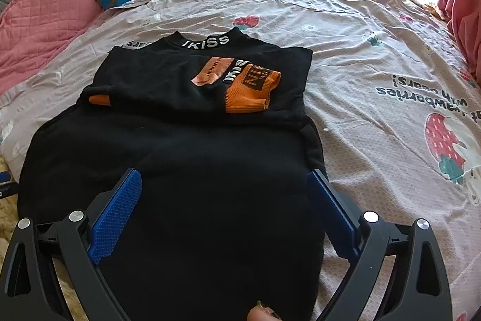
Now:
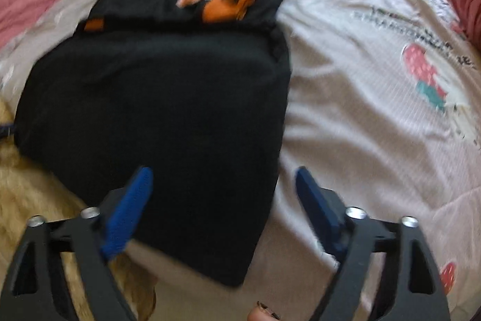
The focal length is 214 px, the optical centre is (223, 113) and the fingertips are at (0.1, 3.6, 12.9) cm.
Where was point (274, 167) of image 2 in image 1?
[315, 288]
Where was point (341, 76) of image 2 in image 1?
[377, 182]
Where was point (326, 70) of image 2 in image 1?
[362, 177]
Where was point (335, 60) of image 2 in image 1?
[370, 163]
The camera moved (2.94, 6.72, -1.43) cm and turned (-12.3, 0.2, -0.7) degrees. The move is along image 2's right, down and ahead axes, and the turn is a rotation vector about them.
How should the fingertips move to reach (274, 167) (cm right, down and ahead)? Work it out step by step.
Same point in image 1: (315, 288)
Lens distortion: too large to triangulate
Estimated depth ~ 14.5 cm
Right of the camera ~ 3.6 cm
Down from the camera ~ 3.8 cm
From the fingertips = (right, down, depth) - fingertips = (3.6, 3.8, 14.5) - (0.1, 3.6, 12.9) = (3.5, 0.2, 1.6) cm
Is that point where the fingertips would close? maybe
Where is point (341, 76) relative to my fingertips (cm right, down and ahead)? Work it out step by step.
Same point in image 1: (377, 182)
Lens distortion: too large to triangulate
Estimated depth ~ 17.8 cm
Right of the camera ~ 11.2 cm
Down from the camera ~ -3.6 cm
From the fingertips = (right, down, depth) - fingertips = (11.2, -3.6, 17.8) - (0.1, 3.6, 12.9) = (11.1, -7.2, 4.9) cm
Is that point where the fingertips would close? no
